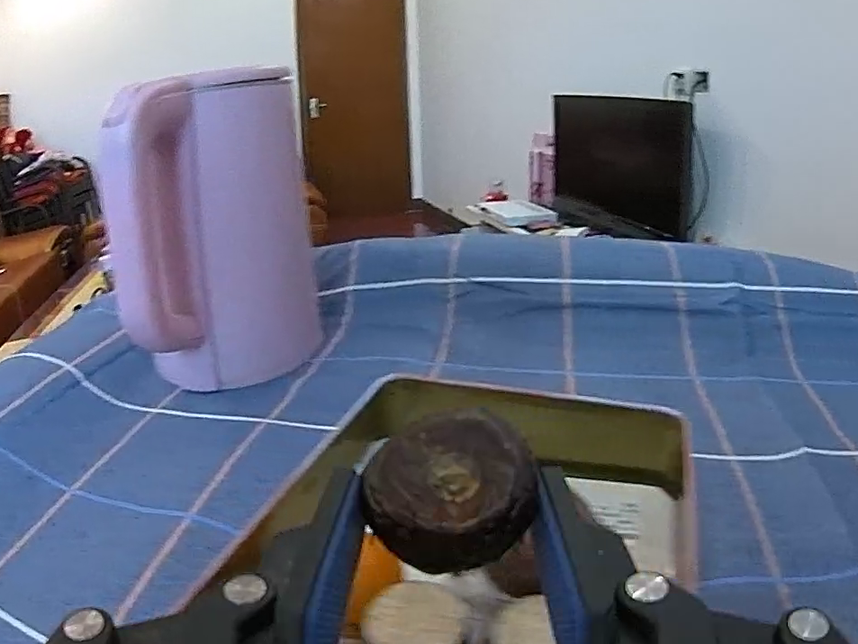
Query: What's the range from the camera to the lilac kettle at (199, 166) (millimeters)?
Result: 299 millimeters from the camera.
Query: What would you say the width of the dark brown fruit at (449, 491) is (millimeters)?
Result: The dark brown fruit at (449, 491): about 35 millimeters.
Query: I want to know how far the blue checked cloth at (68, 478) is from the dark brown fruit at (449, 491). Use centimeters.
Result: Somewhere around 26.9 centimeters.
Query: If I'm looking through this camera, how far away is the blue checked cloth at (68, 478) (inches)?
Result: 10.1 inches from the camera.
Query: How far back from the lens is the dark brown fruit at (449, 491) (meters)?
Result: About 0.105 meters.
